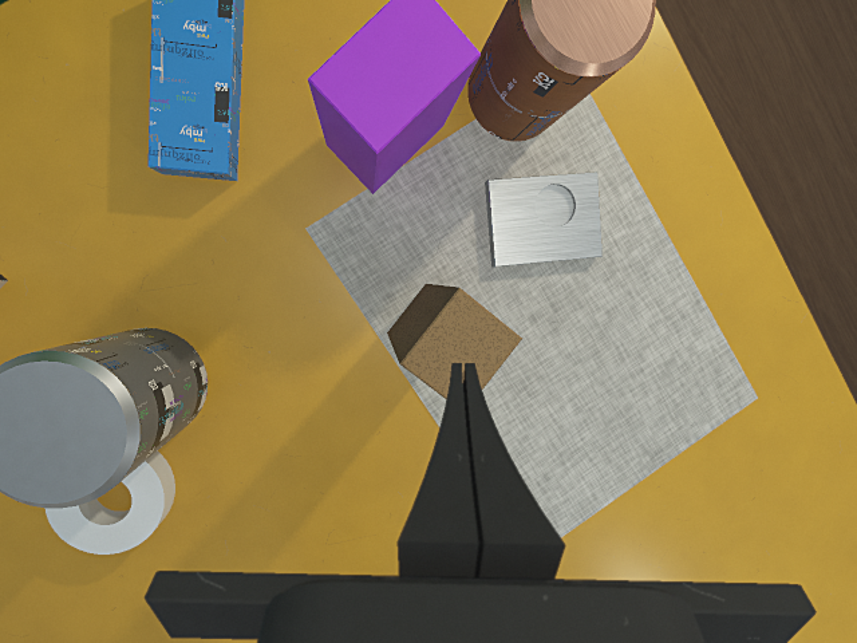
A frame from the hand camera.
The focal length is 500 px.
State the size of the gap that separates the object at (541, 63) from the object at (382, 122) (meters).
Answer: 0.022 m
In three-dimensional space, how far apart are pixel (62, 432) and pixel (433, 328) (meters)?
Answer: 0.174 m
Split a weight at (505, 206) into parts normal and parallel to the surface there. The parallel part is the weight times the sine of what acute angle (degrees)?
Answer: 0°
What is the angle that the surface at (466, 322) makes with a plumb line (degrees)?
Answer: 90°
